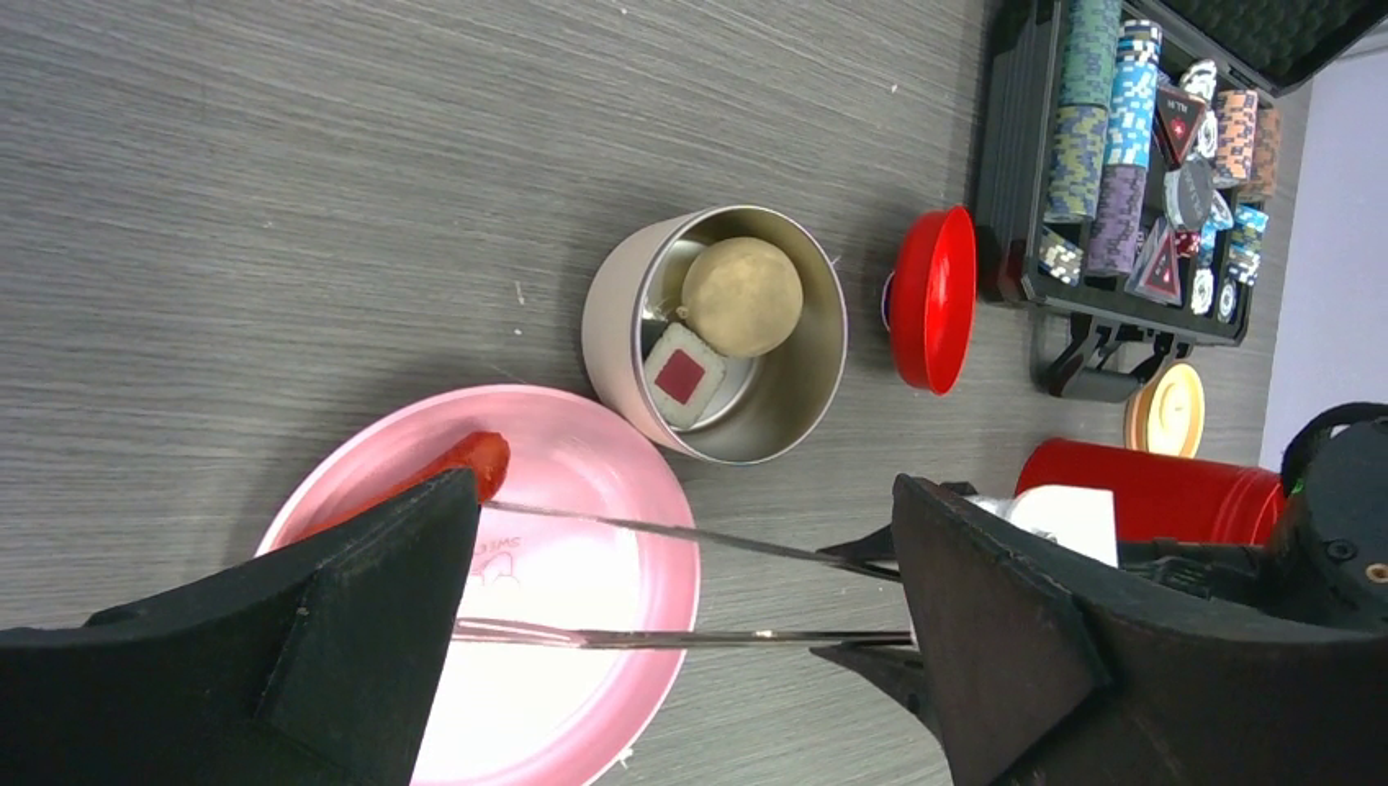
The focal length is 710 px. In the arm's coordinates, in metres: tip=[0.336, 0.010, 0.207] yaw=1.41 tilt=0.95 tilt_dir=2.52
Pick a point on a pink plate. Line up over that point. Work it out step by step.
Pink plate: at (542, 711)
Where the gripper would land: (466, 420)
Error right in the picture ≈ 0.039 m
Error up in the picture ≈ -0.145 m
Picture right, in the arm's axes = (cos(yaw), sin(yaw)) = (cos(1.41), sin(1.41)) = (0.160, 0.987)
Picture up, in the arm's axes = (-sin(yaw), cos(yaw)) = (-0.987, 0.160)
Move = error right * picture right + error up * picture up = 0.039 * (0.160, 0.987) + (-0.145) * (-0.987, 0.160) = (0.149, 0.015) m
Target = tip + move = (0.336, 0.010) + (0.149, 0.015) = (0.485, 0.025) m
Distance to move = sqrt(0.149^2 + 0.015^2) = 0.150 m
Lined up already (within 0.02 m)? 0.150 >= 0.02, so no
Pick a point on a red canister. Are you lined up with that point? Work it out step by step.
Red canister: at (1192, 500)
Where the gripper would land: (466, 420)
Error right in the picture ≈ 0.429 m
Error up in the picture ≈ -0.063 m
Picture right, in the arm's axes = (cos(yaw), sin(yaw)) = (cos(1.41), sin(1.41)) = (0.160, 0.987)
Picture up, in the arm's axes = (-sin(yaw), cos(yaw)) = (-0.987, 0.160)
Move = error right * picture right + error up * picture up = 0.429 * (0.160, 0.987) + (-0.063) * (-0.987, 0.160) = (0.131, 0.413) m
Target = tip + move = (0.336, 0.010) + (0.131, 0.413) = (0.467, 0.423) m
Distance to move = sqrt(0.131^2 + 0.413^2) = 0.433 m
Lined up (within 0.02 m)? 0.433 >= 0.02, so no
